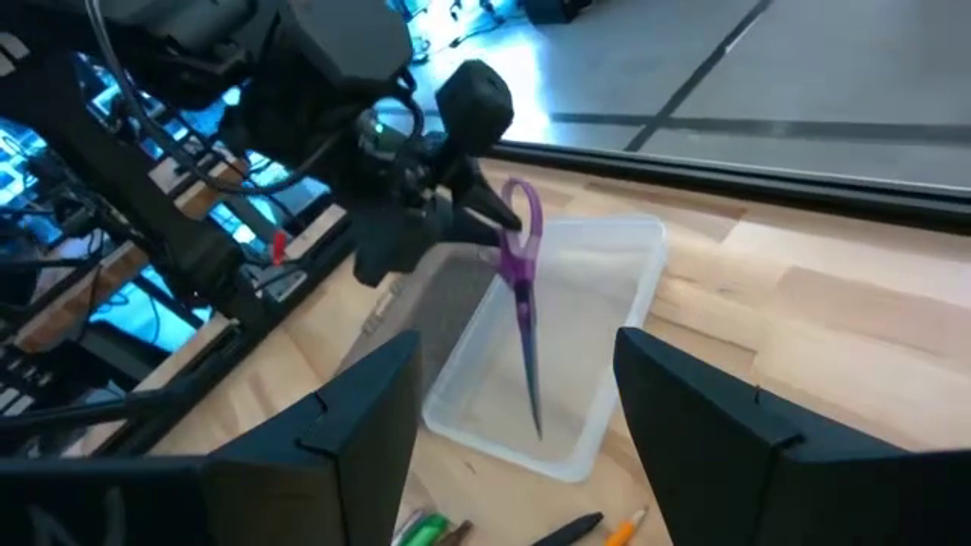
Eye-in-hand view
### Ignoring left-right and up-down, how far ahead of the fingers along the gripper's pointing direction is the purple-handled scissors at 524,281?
Still 27cm.

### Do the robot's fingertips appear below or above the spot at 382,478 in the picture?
In the picture, the robot's fingertips are above the spot at 382,478.

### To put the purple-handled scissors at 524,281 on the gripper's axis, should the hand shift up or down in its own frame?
It's down.

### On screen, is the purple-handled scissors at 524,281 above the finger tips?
Yes.

